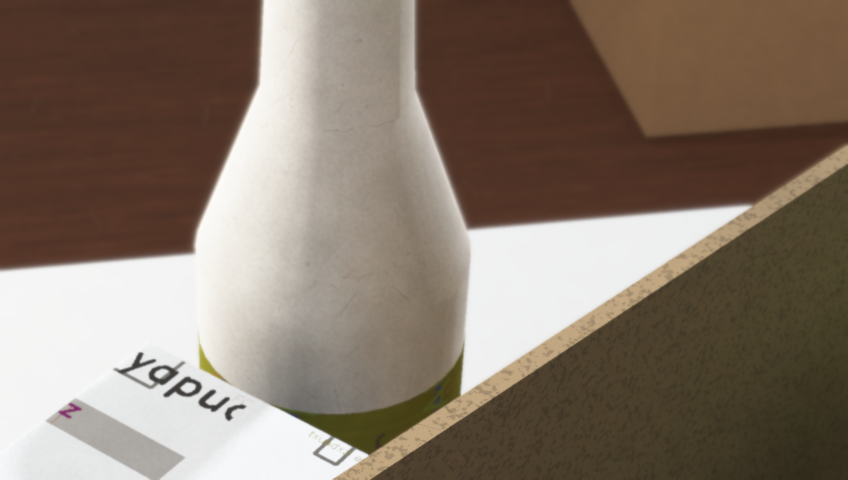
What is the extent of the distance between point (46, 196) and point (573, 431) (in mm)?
1412

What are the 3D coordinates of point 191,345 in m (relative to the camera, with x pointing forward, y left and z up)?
(0.587, 0.074, -0.034)

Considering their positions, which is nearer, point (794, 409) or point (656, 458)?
point (656, 458)

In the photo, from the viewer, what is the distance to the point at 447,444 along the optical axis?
0.311 metres

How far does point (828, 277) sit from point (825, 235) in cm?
1.5

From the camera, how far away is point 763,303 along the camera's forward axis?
0.380 metres

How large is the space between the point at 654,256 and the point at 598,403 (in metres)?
0.297

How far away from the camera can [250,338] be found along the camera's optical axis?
1.266 feet

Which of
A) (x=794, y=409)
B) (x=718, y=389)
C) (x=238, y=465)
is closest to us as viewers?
(x=238, y=465)

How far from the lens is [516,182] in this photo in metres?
1.757

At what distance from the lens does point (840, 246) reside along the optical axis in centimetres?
39.6

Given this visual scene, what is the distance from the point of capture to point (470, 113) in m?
1.852

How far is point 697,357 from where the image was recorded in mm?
368

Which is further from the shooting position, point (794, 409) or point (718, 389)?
point (794, 409)

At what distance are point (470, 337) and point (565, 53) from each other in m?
1.386

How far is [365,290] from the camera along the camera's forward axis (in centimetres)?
37.7

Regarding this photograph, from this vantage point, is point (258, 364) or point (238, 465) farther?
point (258, 364)

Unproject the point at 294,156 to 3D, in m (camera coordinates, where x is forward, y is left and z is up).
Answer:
(0.370, 0.026, 0.017)

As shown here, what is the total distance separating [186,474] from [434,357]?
0.067 metres

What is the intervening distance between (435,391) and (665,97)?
1.428 m

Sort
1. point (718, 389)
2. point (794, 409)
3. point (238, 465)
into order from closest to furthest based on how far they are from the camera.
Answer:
point (238, 465) < point (718, 389) < point (794, 409)

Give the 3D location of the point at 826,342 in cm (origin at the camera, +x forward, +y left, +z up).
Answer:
(41.5, -9.0, -2.3)

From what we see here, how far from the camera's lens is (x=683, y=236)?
2.126 feet
